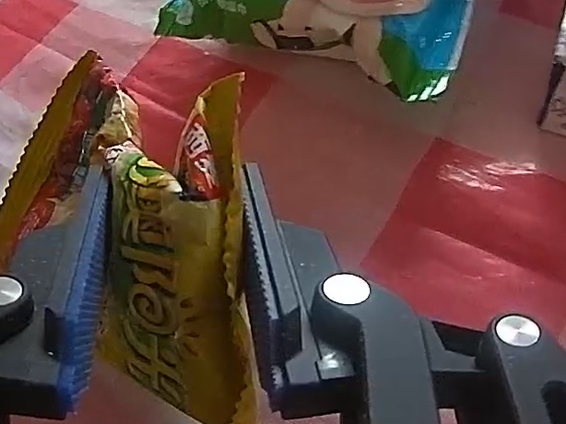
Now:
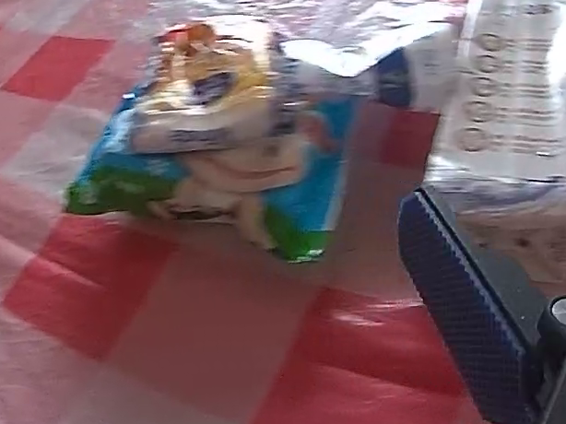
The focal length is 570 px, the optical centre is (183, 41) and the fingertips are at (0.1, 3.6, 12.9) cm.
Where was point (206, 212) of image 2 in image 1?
[317, 39]
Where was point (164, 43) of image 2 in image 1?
out of view
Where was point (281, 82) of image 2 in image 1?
out of view
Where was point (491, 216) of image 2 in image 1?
out of view
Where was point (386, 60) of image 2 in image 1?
out of view
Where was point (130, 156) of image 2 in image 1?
out of view
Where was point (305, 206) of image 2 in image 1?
[426, 40]
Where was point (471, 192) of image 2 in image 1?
out of view
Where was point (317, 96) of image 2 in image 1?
out of view
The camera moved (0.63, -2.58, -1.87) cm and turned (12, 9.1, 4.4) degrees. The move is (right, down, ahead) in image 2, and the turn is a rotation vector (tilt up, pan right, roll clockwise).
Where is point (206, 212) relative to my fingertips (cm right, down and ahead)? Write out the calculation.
Same point in image 1: (317, 39)
Lens distortion: too large to triangulate
Depth ≈ 18.8 cm
Right of the camera ≈ 0.8 cm
Down from the camera ≈ 5.8 cm
From the fingertips = (right, down, depth) − fingertips = (0.8, 5.8, 18.8) − (0.1, 3.6, 12.9) = (0.7, 2.2, 5.9) cm
If I closed now, would that point be between the fingertips? no
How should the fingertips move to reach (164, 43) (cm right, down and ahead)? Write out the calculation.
Same point in image 1: out of view, so can't triangulate
Depth ≈ 24.5 cm
Right of the camera = (x − centre x) × depth / focal length = (164 − 183) × 24.5 / 570 = -0.8 cm
Down from the camera = (y − centre y) × depth / focal length = (43 − 41) × 24.5 / 570 = 0.1 cm
From the fingertips = (right, down, depth) − fingertips = (-0.8, 0.1, 24.5) − (0.1, 3.6, 12.9) = (-0.9, -3.5, 11.6) cm
If I closed now, would that point be between the fingertips? no
